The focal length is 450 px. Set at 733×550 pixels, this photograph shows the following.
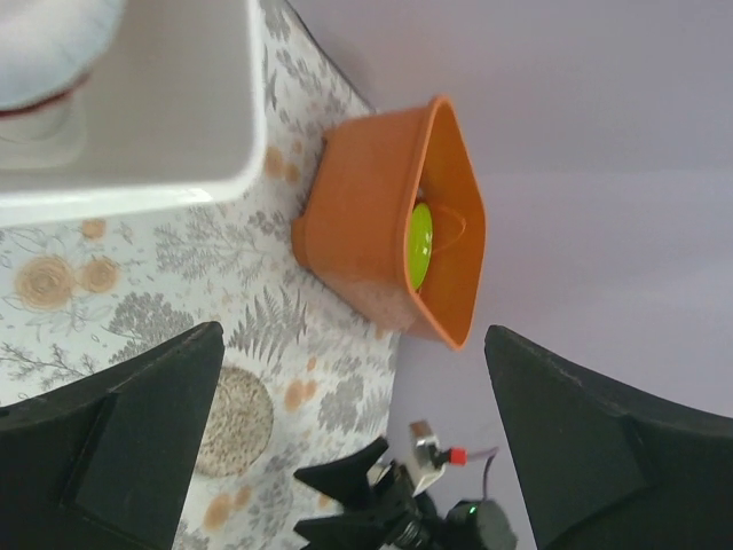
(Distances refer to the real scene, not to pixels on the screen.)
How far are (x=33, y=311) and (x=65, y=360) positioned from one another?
0.046 m

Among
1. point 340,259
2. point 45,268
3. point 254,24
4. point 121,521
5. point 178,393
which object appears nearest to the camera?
point 121,521

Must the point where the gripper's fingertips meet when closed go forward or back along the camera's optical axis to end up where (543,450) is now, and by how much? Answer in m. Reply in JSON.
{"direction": "back", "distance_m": 0.046}

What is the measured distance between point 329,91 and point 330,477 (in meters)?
0.520

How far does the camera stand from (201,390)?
130 mm

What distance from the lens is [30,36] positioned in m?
0.181

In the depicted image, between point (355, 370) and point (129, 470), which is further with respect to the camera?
point (355, 370)

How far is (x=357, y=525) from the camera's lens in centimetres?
46.2

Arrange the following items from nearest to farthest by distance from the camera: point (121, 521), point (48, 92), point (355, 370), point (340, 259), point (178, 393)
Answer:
1. point (121, 521)
2. point (178, 393)
3. point (48, 92)
4. point (340, 259)
5. point (355, 370)

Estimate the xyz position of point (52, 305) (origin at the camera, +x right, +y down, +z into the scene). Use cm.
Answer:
(-22.7, 1.9, 33.0)

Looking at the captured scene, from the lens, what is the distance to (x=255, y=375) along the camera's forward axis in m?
0.547

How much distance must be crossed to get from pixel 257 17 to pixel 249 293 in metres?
0.322

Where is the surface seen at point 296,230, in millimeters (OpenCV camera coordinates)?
(-79, -62, 581)

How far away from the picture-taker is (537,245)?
2.998 feet

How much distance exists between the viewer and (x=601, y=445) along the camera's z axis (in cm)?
7.9

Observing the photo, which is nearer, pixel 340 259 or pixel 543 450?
pixel 543 450

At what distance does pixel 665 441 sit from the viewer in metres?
0.062

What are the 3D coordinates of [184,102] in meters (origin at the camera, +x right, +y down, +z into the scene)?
(-0.106, -0.108, 0.274)

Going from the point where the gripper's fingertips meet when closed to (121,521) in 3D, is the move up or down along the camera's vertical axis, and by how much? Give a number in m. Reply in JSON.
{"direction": "down", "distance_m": 0.030}

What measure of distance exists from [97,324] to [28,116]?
162 millimetres

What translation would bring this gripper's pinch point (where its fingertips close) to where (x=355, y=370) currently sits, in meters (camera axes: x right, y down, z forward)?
(-0.002, 0.142, 0.638)

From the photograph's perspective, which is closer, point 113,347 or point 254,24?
point 254,24

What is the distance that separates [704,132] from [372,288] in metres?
0.596

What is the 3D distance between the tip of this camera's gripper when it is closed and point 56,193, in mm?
126

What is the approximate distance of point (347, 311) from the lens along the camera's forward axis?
29.20 inches

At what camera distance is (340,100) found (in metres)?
0.665

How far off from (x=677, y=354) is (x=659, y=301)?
0.316 feet
